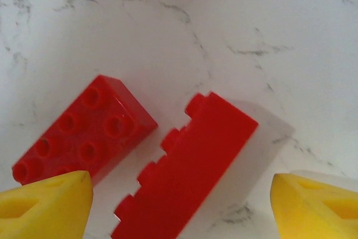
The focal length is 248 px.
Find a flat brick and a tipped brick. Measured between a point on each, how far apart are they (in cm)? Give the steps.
Flat brick: pixel (83, 132), depth ≈ 10.5 cm
Tipped brick: pixel (186, 170), depth ≈ 8.2 cm
Gap in the image plane ≈ 4.4 cm
Depth gap = 10.5 - 8.2 = 2.3 cm
Total distance = √(gap in the image plane² + depth gap²) = √(4.4² + 2.3²) = 5.0 cm
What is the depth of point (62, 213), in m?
0.073
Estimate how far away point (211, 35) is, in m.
0.116
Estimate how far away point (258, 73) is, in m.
0.109
